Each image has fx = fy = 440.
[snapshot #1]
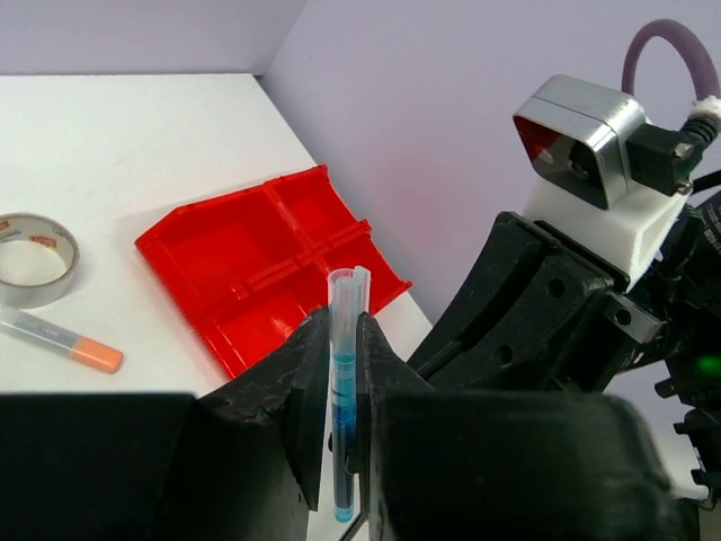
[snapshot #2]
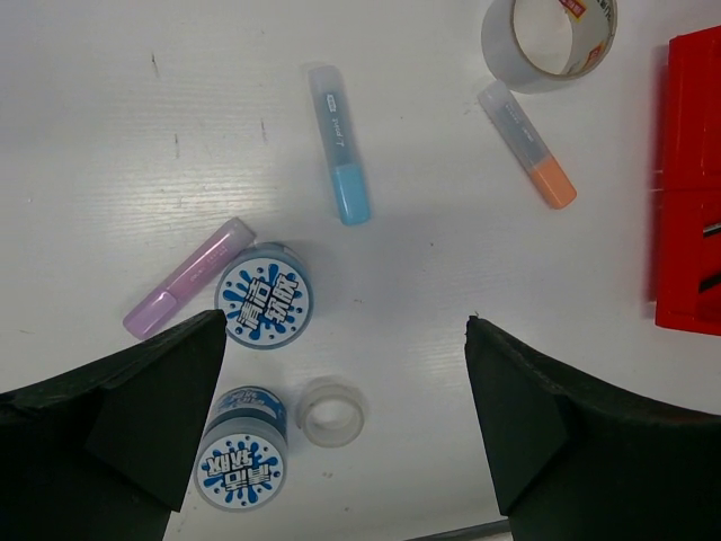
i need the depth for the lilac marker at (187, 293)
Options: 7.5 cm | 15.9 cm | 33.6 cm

33.6 cm

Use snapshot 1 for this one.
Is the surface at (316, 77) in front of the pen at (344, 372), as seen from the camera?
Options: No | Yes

No

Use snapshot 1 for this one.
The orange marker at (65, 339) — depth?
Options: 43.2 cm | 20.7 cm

43.2 cm

